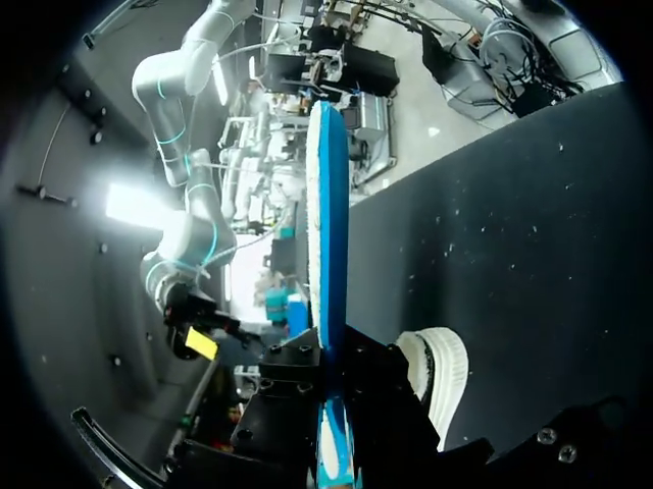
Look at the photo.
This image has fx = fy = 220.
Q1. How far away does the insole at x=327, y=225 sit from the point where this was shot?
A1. About 7.5 centimeters.

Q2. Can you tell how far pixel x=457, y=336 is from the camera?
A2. About 17.2 centimeters.

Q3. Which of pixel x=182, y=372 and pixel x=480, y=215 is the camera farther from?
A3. Pixel x=182, y=372.

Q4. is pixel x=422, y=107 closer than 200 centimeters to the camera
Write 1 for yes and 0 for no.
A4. 1

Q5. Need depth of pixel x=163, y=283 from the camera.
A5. About 28.6 centimeters.

